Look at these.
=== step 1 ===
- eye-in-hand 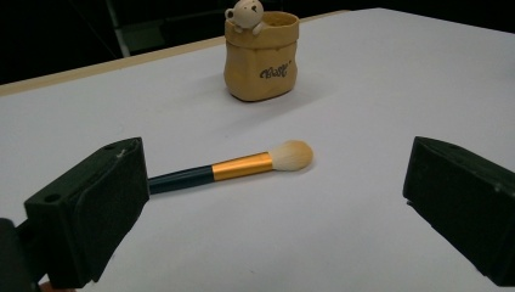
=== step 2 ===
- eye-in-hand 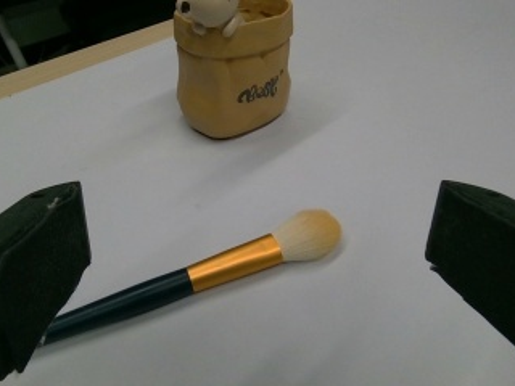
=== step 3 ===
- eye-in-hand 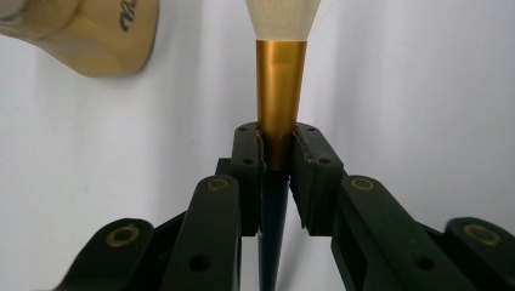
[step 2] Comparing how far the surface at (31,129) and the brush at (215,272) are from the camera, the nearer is the brush at (215,272).
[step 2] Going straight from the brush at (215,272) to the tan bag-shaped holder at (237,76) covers 12.3 centimeters.
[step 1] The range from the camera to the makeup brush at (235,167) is 19.9 centimeters.
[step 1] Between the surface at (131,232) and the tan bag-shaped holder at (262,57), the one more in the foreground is the surface at (131,232).
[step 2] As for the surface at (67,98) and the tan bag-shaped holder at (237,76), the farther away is the surface at (67,98).
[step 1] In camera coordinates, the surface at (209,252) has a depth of 15.3 centimeters.
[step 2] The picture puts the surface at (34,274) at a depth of 6.2 centimeters.
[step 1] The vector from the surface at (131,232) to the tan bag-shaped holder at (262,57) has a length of 19.1 centimeters.
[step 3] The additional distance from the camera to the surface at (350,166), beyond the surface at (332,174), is 7.8 centimeters.
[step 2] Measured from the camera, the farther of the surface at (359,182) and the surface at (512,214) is the surface at (359,182).
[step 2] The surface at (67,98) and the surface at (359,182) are 25.0 centimeters apart.
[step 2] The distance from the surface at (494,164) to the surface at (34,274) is 25.3 centimeters.
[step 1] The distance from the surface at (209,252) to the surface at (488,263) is 12.7 centimeters.
